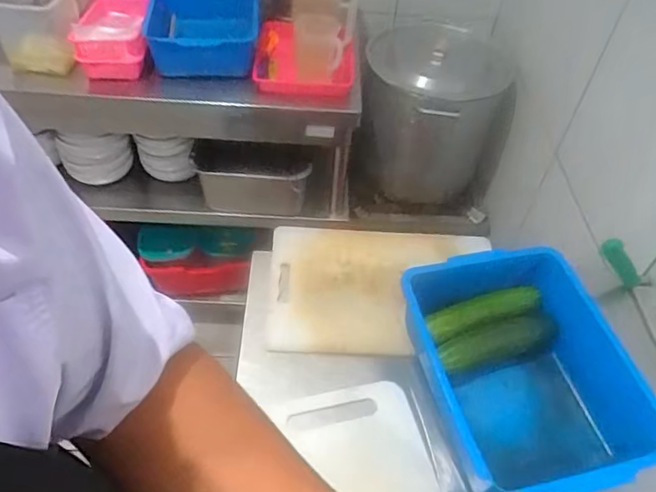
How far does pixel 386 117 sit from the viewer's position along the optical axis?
132.4 centimetres

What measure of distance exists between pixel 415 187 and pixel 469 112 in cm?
26.5

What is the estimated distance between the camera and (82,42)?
40.86 inches

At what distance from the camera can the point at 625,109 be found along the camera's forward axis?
1.242 m

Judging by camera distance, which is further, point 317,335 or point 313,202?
point 313,202

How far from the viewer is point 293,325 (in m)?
0.754

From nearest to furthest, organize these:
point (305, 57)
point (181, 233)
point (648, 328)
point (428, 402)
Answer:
point (428, 402) < point (648, 328) < point (305, 57) < point (181, 233)

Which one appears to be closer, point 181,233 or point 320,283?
point 320,283

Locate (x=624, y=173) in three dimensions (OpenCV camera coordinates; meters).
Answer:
(0.725, -0.178, 1.330)

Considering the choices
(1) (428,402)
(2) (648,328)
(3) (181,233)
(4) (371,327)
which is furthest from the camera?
(3) (181,233)

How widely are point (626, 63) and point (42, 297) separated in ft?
4.186

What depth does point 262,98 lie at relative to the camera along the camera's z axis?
1.119 meters

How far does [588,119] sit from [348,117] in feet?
1.880

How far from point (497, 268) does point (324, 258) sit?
25.0cm

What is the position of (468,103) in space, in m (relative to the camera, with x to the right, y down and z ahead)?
(0.341, -0.345, 1.318)

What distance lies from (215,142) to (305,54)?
10.82 inches

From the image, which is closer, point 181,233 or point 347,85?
point 347,85

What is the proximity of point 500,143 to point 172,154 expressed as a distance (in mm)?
810

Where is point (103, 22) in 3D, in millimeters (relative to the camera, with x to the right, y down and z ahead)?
(-475, -475, 1154)

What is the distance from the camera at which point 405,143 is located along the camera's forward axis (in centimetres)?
139.7

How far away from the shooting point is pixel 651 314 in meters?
0.848

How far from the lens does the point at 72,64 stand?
1.078 m

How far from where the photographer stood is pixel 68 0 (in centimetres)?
103.3
